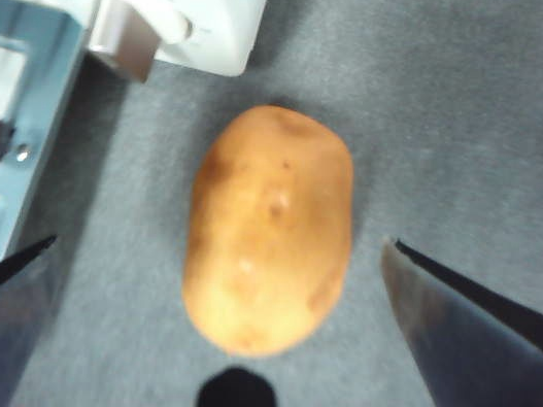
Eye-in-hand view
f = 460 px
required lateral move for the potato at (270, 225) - right
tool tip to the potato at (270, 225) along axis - 27 mm
